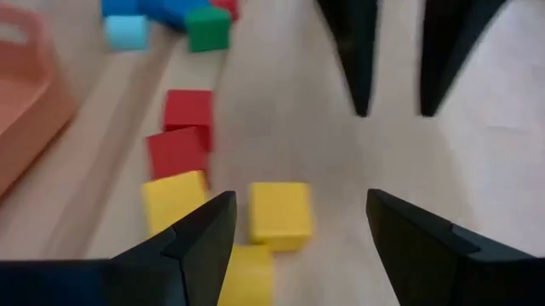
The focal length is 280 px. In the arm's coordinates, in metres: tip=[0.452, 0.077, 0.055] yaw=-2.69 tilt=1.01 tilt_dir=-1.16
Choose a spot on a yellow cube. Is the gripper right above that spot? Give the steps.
Yellow cube: pixel (281, 212)
Going straight down, the gripper lands at: (291, 233)
Error right in the picture ≈ -0.005 m
Error up in the picture ≈ 0.011 m
Picture right, in the arm's axes = (cos(yaw), sin(yaw)) = (cos(-2.69), sin(-2.69)) = (-0.900, -0.436)
Picture up, in the arm's axes = (-sin(yaw), cos(yaw)) = (0.436, -0.900)
Move = error right * picture right + error up * picture up = -0.005 * (-0.900, -0.436) + 0.011 * (0.436, -0.900) = (0.009, -0.008) m
New position = tip + move = (0.452, 0.077) + (0.009, -0.008) = (0.461, 0.069) m
Distance to move = sqrt(0.009^2 + (-0.008)^2) = 0.012 m
Lined up (within 0.02 m)? 0.012 < 0.02, so yes
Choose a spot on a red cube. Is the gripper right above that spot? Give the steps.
Red cube: pixel (188, 105)
Going straight down, the gripper lands at: (291, 233)
Error right in the picture ≈ -0.064 m
Error up in the picture ≈ 0.078 m
Picture right, in the arm's axes = (cos(yaw), sin(yaw)) = (cos(-2.69), sin(-2.69)) = (-0.900, -0.436)
Picture up, in the arm's axes = (-sin(yaw), cos(yaw)) = (0.436, -0.900)
Move = error right * picture right + error up * picture up = -0.064 * (-0.900, -0.436) + 0.078 * (0.436, -0.900) = (0.092, -0.042) m
New position = tip + move = (0.452, 0.077) + (0.092, -0.042) = (0.544, 0.035) m
Distance to move = sqrt(0.092^2 + (-0.042)^2) = 0.101 m
Lined up (within 0.02 m)? 0.101 >= 0.02, so no
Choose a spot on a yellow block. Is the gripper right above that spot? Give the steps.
Yellow block: pixel (174, 194)
Going straight down, the gripper lands at: (291, 233)
Error right in the picture ≈ -0.059 m
Error up in the picture ≈ 0.016 m
Picture right, in the arm's axes = (cos(yaw), sin(yaw)) = (cos(-2.69), sin(-2.69)) = (-0.900, -0.436)
Picture up, in the arm's axes = (-sin(yaw), cos(yaw)) = (0.436, -0.900)
Move = error right * picture right + error up * picture up = -0.059 * (-0.900, -0.436) + 0.016 * (0.436, -0.900) = (0.060, 0.011) m
New position = tip + move = (0.452, 0.077) + (0.060, 0.011) = (0.512, 0.088) m
Distance to move = sqrt(0.060^2 + 0.011^2) = 0.061 m
Lined up (within 0.02 m)? 0.061 >= 0.02, so no
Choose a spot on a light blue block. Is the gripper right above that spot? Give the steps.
Light blue block: pixel (125, 28)
Going straight down, the gripper lands at: (291, 233)
Error right in the picture ≈ -0.135 m
Error up in the picture ≈ 0.172 m
Picture right, in the arm's axes = (cos(yaw), sin(yaw)) = (cos(-2.69), sin(-2.69)) = (-0.900, -0.436)
Picture up, in the arm's axes = (-sin(yaw), cos(yaw)) = (0.436, -0.900)
Move = error right * picture right + error up * picture up = -0.135 * (-0.900, -0.436) + 0.172 * (0.436, -0.900) = (0.196, -0.096) m
New position = tip + move = (0.452, 0.077) + (0.196, -0.096) = (0.648, -0.019) m
Distance to move = sqrt(0.196^2 + (-0.096)^2) = 0.218 m
Lined up (within 0.02 m)? 0.218 >= 0.02, so no
